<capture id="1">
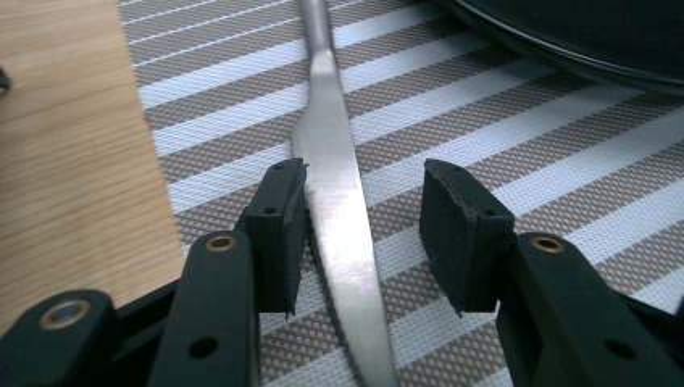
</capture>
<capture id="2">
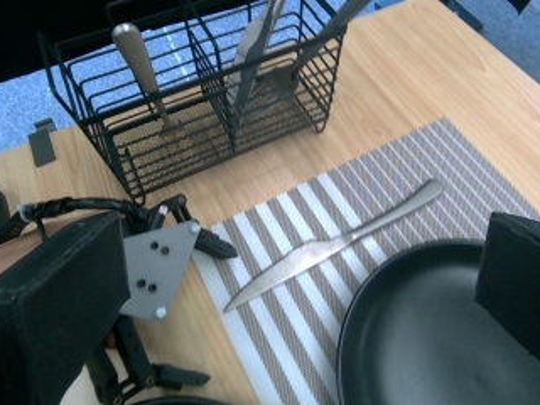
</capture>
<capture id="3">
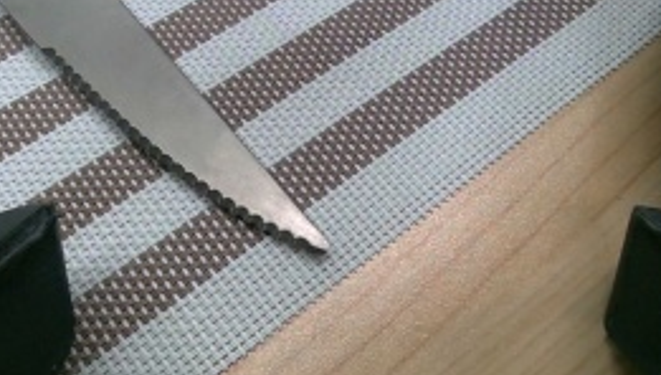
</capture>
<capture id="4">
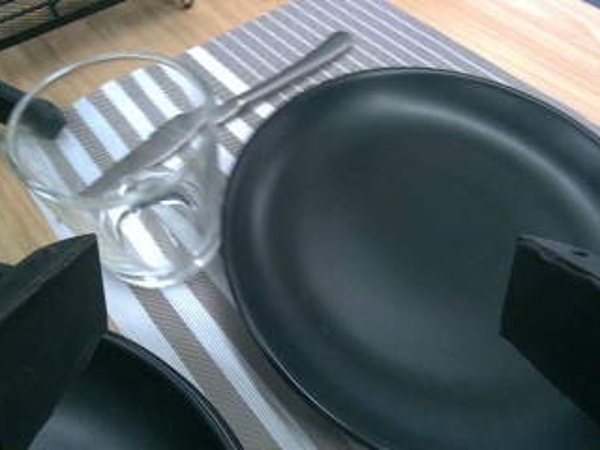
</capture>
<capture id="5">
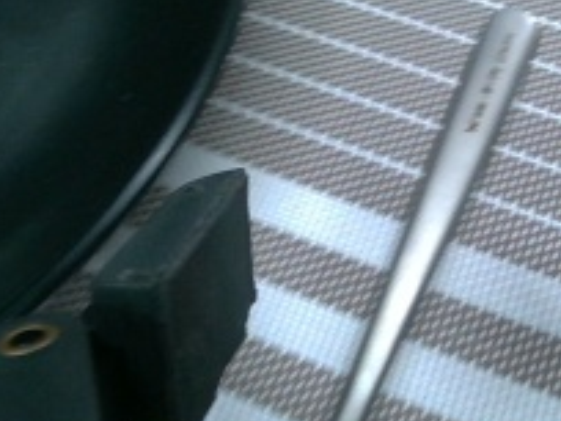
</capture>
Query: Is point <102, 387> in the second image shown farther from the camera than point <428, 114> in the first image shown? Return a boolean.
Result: True
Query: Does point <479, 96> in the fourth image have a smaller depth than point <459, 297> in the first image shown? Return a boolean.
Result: False
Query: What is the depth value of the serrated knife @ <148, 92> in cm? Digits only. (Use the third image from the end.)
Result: 11.1
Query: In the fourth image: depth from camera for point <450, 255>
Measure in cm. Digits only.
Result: 20.9
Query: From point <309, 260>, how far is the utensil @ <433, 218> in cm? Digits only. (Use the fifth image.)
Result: 2.8
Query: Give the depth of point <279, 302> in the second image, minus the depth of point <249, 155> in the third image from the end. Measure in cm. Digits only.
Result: 19.8
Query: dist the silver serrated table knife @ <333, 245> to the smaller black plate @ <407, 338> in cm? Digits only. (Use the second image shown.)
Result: 9.3
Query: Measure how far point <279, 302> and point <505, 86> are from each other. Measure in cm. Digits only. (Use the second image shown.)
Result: 35.4
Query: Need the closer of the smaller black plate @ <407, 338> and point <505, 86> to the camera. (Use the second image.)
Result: smaller black plate @ <407, 338>
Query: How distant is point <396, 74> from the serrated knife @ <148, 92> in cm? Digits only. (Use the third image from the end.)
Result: 5.2
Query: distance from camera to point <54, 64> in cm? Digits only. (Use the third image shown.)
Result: 11.7
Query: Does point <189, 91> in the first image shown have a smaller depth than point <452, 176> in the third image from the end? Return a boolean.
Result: False
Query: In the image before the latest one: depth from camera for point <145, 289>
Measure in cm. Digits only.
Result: 19.4
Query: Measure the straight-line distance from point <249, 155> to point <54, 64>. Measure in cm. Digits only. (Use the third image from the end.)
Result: 4.9
